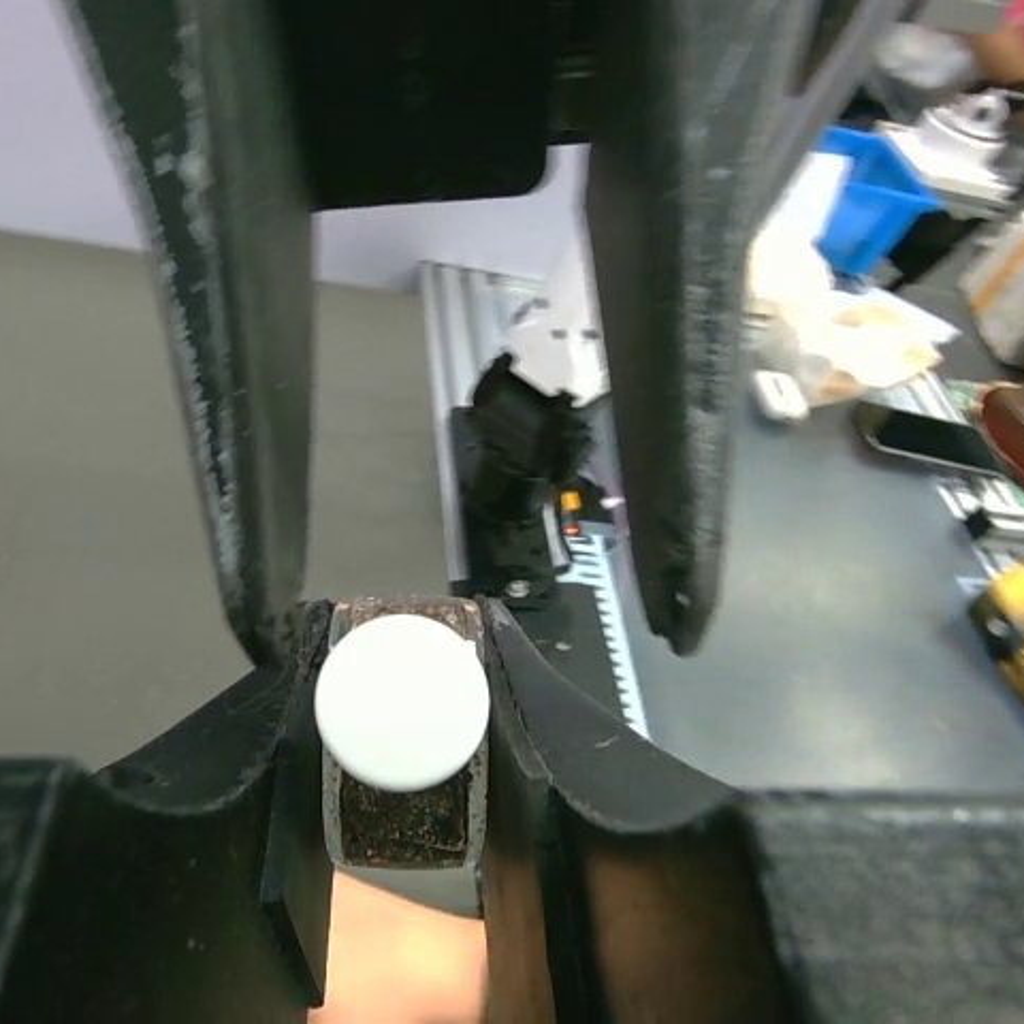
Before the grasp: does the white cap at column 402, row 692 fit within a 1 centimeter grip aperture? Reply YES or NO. NO.
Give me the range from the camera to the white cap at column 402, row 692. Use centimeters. 9.7
